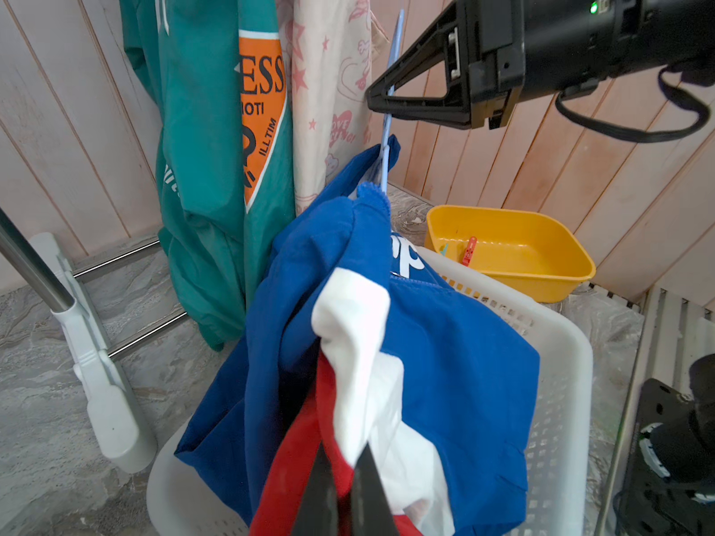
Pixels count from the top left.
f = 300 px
true distance the spot at (667, 112) to the spot at (164, 297) = 30.1 in
camera range to the spot at (131, 104) = 17.9 in
range the spot at (641, 453) to the spot at (504, 26) = 16.9 in
more distant: the spot at (667, 112) or the spot at (369, 17) = The spot at (667, 112)
real distance the spot at (131, 104) to the spot at (565, 469) = 26.4 in
further back: the spot at (565, 469) or the spot at (641, 453) = The spot at (641, 453)
the spot at (164, 297) observed depth = 16.7 in
the spot at (504, 26) camera distance = 6.4 in
